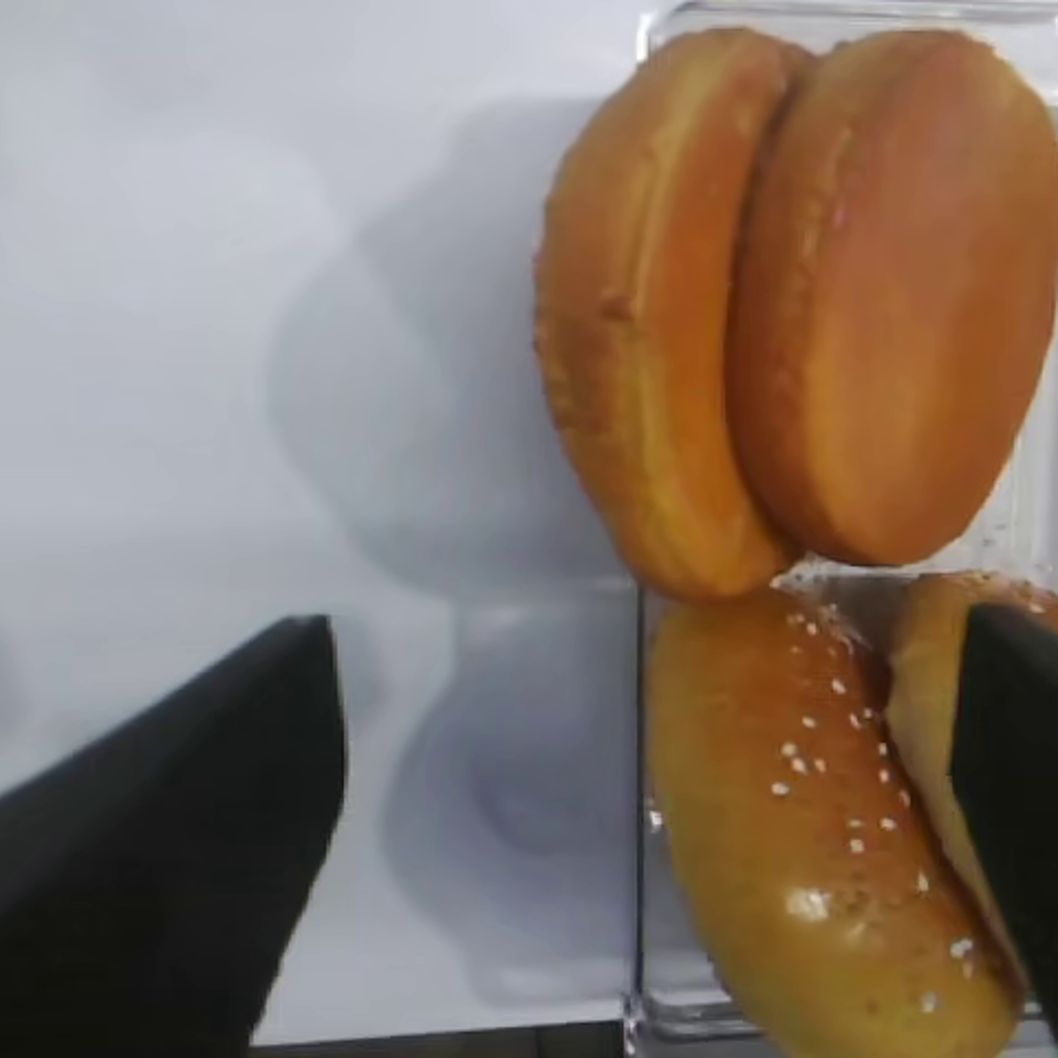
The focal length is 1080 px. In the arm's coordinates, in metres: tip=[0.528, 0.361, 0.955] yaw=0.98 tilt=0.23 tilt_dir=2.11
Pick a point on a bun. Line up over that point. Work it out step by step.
Bun: at (840, 931)
Going straight down, the gripper lands at: (584, 517)
Offset right in the picture ≈ 0.033 m
Offset up in the picture ≈ -0.045 m
Picture right, in the arm's axes = (cos(yaw), sin(yaw)) = (cos(0.98), sin(0.98)) = (0.557, 0.830)
Picture up, in the arm's axes = (-sin(yaw), cos(yaw)) = (-0.830, 0.557)
Move = offset right × picture right + offset up × picture up = 0.033 × (0.557, 0.830) + (-0.045) × (-0.830, 0.557) = (0.056, 0.002) m
Target = tip + move = (0.528, 0.361) + (0.056, 0.002) = (0.584, 0.363) m
Distance to move = √(0.056² + 0.002²) = 0.056 m
Lined up before moving (within 0.02 m)? 0.056 ≥ 0.02, so no
